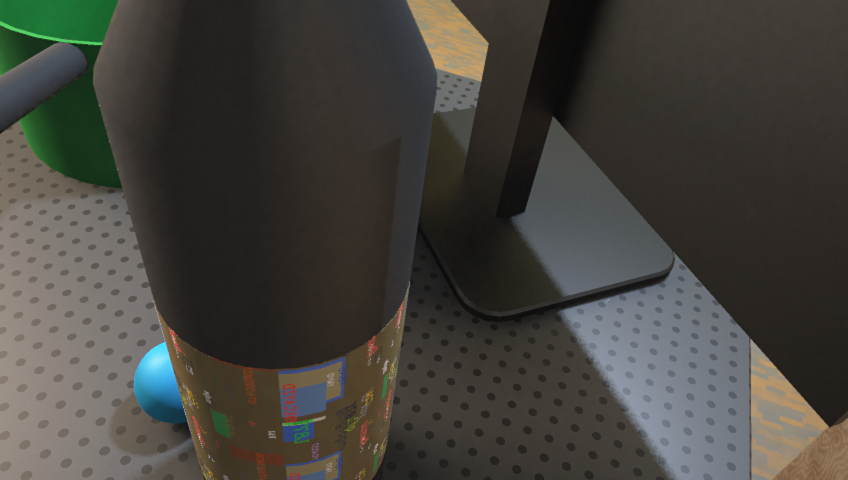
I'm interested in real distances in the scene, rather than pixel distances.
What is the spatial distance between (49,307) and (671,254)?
0.410 meters

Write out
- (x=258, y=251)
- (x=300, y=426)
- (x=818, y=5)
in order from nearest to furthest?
1. (x=258, y=251)
2. (x=300, y=426)
3. (x=818, y=5)

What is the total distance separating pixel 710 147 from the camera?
308mm

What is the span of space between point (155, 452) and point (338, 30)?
0.899ft

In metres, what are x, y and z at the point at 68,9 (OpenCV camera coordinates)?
(-0.290, -0.188, 0.533)

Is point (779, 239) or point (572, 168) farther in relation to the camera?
point (572, 168)

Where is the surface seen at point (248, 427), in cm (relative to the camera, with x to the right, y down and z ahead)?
(-6.0, 6.4, 22.2)

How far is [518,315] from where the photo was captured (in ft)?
1.372

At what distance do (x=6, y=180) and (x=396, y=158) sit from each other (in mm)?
417

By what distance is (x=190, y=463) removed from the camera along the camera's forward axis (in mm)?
332

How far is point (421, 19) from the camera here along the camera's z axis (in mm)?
2273

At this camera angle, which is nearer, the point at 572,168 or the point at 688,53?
the point at 688,53

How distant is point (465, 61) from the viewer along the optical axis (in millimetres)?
2099

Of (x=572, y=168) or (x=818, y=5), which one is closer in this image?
(x=818, y=5)

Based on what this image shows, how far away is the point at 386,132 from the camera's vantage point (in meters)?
0.154

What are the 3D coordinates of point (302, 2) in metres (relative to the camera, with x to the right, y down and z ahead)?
(-0.025, -0.049, 0.136)

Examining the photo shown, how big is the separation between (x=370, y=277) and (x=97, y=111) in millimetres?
320

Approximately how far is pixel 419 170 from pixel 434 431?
0.718ft

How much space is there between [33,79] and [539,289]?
12.52 inches

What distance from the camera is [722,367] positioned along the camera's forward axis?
1.355 feet

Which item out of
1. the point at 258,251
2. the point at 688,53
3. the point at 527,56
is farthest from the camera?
the point at 527,56

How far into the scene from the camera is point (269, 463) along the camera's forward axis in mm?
239

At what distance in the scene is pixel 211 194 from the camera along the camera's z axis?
149 mm
